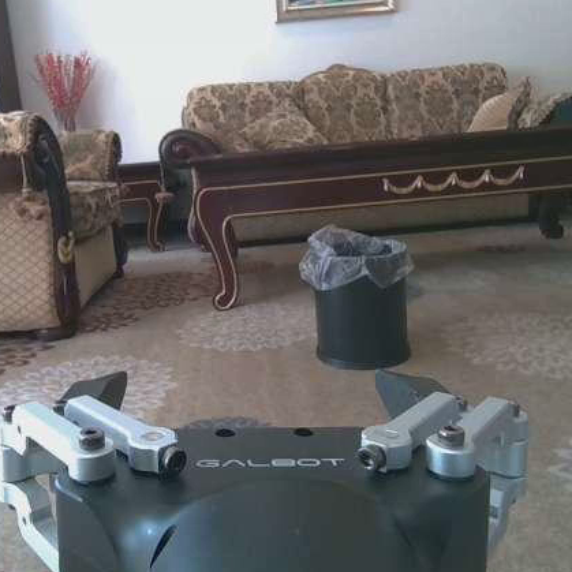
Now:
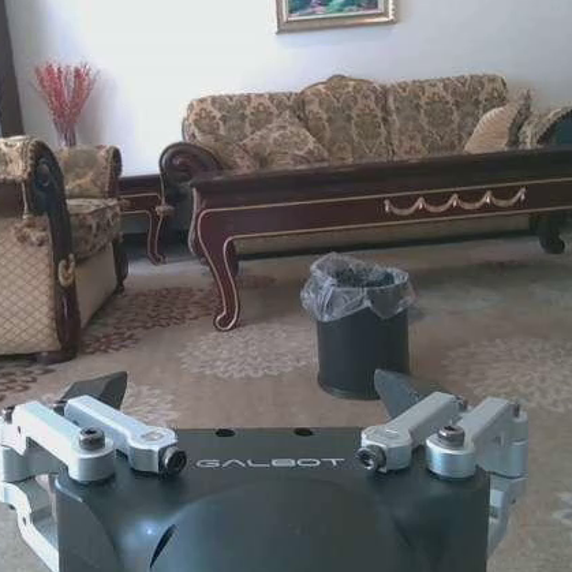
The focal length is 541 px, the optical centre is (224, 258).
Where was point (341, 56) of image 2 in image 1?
[341, 45]
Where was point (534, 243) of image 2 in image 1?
[533, 229]
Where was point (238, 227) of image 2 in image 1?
[237, 206]
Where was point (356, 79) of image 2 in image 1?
[356, 68]
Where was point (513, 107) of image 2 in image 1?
[513, 94]
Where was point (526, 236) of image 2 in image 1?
[525, 223]
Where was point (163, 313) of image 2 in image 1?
[162, 295]
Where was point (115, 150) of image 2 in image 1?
[114, 135]
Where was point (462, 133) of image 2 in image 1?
[461, 121]
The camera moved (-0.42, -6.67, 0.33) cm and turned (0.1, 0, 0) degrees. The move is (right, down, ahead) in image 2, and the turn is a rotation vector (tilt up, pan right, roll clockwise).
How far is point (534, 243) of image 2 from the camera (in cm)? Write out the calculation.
Same point in image 1: (533, 229)
Lens distortion: small
With the camera's turn undone = (533, 229) rotated by (-0.1, 0, 0) degrees = (533, 230)
Disparity in y = 230 - 243 = -13 px
Pixels from centre = 230 - 258 = -28 px
Depth = (focal length * move down - pixels from centre * move ahead) / disparity = (541 * (-6.67) - (-28) * 0.33) / (-13) = (-3608.47 - (-9.24)) / (-13) = -3599.23 / (-13) = 276.9 cm
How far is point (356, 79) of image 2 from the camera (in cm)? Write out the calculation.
Same point in image 1: (356, 68)
Lens distortion: small
With the camera's turn undone = (356, 68) rotated by (-0.1, 0, 0) degrees = (356, 69)
Disparity in y = 69 - 79 = -10 px
Pixels from centre = 69 - 258 = -189 px
Depth = (focal length * move down - pixels from centre * move ahead) / disparity = (541 * (-6.67) - (-189) * 0.33) / (-10) = (-3608.47 - (-62.37)) / (-10) = -3546.1 / (-10) = 354.6 cm
